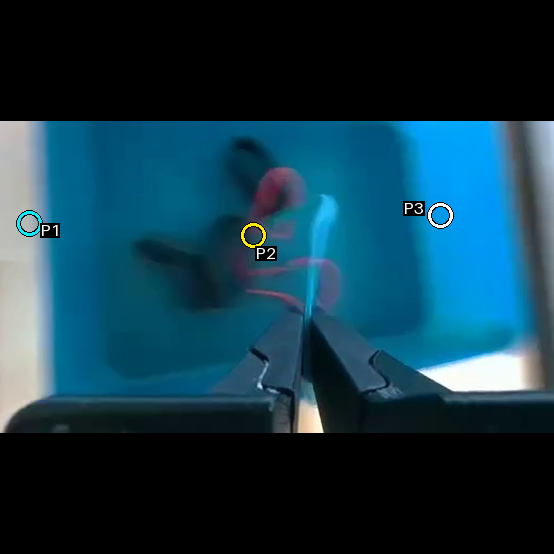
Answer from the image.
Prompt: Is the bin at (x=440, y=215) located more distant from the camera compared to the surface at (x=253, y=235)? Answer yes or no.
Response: yes

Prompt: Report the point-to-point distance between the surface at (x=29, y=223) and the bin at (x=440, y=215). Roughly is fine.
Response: ~11 inches

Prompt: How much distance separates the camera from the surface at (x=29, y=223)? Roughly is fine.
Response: ~7 inches

